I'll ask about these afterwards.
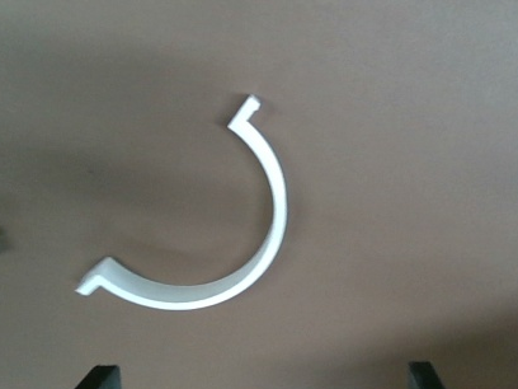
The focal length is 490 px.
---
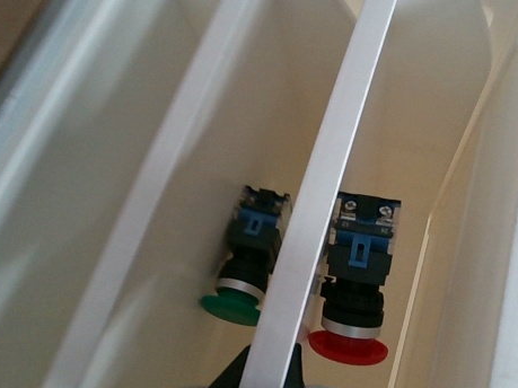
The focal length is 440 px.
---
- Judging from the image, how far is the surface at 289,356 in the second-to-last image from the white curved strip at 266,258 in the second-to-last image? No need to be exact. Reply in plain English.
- The actual distance between the surface at 289,356 in the second-to-last image and the white curved strip at 266,258 in the second-to-last image is close to 4in.
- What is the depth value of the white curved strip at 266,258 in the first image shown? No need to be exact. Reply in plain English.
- The scene depth at the white curved strip at 266,258 in the first image shown is 14in.
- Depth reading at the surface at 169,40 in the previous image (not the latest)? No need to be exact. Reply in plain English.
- The surface at 169,40 in the previous image (not the latest) is at a depth of 13in.
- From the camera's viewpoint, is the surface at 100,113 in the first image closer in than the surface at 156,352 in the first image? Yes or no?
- Yes.
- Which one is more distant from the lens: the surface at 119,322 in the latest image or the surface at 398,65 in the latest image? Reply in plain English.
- Seen from the camera, of the surface at 119,322 in the latest image and the surface at 398,65 in the latest image the further one is the surface at 398,65 in the latest image.
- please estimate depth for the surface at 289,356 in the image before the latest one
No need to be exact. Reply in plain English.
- The surface at 289,356 in the image before the latest one sits 16in from the camera.
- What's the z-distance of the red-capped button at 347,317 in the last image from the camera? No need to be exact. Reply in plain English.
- The range from the camera to the red-capped button at 347,317 in the last image is 8in.
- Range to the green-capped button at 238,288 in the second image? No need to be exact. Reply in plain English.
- Measured from the camera, the green-capped button at 238,288 in the second image is 9in away.
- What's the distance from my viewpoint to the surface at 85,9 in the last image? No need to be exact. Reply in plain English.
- Seen from the camera, the surface at 85,9 in the last image lies at a depth of 8in.
